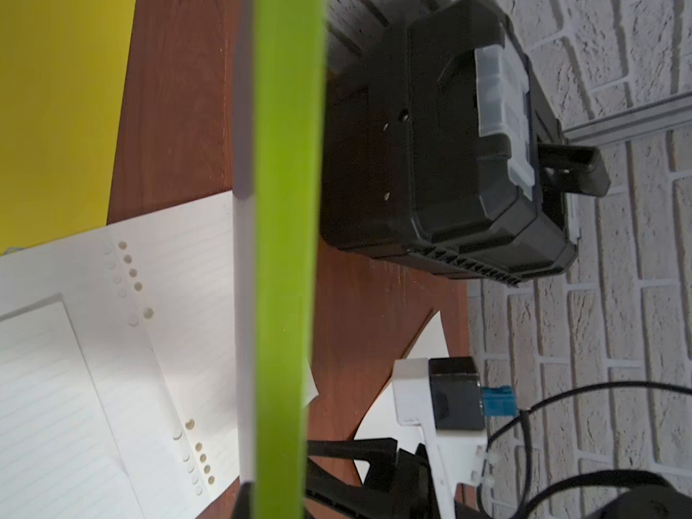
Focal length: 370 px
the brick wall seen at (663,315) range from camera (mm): 663
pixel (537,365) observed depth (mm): 742
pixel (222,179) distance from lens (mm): 311
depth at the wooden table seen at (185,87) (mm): 289
